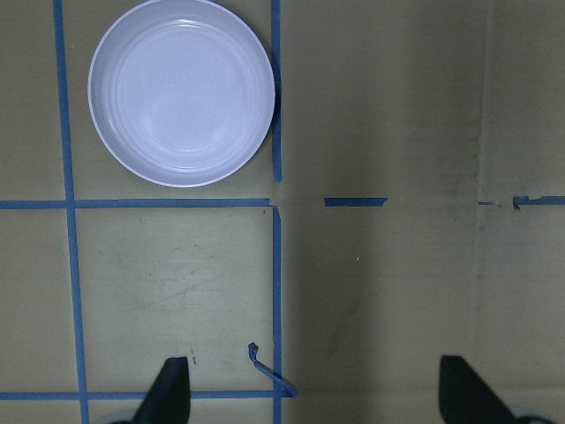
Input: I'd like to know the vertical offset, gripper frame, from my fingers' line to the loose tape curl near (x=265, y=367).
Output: down 16.9 centimetres
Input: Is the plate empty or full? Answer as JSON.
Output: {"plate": "empty"}
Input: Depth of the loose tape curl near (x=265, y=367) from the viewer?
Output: 50.4 centimetres
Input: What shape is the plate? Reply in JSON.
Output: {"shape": "round"}
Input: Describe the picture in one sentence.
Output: A white plate sits on a beige surface marked with blue tape lines, with two dark gripper fingers showing at the bottom edge.
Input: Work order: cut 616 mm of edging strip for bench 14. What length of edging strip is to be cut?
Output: The work order calls for 616 mm of edging strip.
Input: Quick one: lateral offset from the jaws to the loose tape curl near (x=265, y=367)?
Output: left 3.7 centimetres
